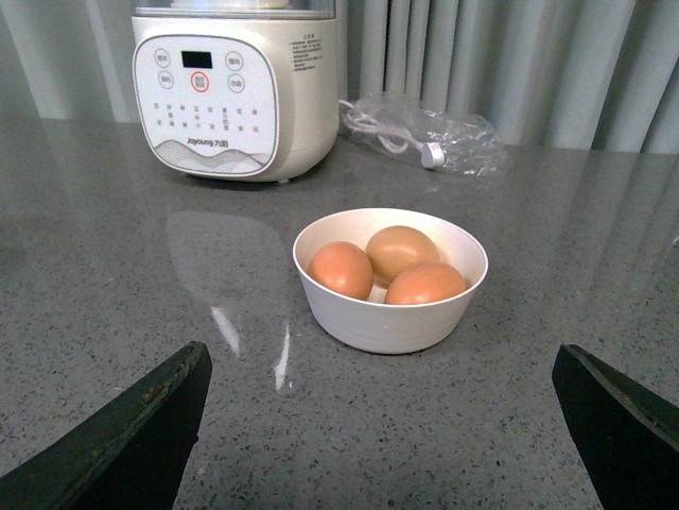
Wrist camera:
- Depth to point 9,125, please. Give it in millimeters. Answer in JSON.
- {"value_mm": 700}
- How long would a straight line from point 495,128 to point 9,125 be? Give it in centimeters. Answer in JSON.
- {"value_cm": 80.5}
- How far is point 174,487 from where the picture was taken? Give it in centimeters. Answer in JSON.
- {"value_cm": 8.5}
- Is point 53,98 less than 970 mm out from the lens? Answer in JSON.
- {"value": true}
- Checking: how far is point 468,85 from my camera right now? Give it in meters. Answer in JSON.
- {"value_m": 0.630}
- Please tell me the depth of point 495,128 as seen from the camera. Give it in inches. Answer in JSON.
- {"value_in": 26.5}
